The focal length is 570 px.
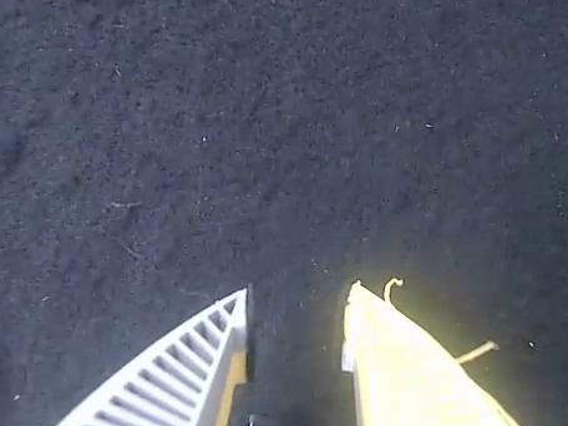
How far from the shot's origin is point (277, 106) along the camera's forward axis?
7.40 inches

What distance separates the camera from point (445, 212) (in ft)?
0.57

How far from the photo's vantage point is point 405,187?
177 mm

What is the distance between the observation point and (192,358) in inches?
4.21

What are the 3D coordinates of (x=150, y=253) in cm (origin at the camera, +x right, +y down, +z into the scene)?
(-4.0, 1.2, 17.0)

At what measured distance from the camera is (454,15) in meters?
0.20

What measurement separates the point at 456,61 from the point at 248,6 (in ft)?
0.25

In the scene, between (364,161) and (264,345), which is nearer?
(264,345)

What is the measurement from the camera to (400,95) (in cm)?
19.0

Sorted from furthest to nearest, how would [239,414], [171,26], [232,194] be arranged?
[171,26]
[232,194]
[239,414]

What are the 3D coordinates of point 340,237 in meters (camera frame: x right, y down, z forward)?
(0.017, 0.007, 0.171)

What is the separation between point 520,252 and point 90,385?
130 mm

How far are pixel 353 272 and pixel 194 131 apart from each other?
0.07 meters

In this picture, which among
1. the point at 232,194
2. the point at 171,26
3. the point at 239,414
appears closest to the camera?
the point at 239,414

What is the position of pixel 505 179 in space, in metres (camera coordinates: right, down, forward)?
(0.070, -0.010, 0.178)

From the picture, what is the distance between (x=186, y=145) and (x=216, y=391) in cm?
9.9

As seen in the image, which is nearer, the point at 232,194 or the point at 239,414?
the point at 239,414

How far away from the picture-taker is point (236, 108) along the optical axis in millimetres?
188

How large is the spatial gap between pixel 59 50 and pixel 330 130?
96 millimetres

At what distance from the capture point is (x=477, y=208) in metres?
0.17

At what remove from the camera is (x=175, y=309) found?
16.4 cm
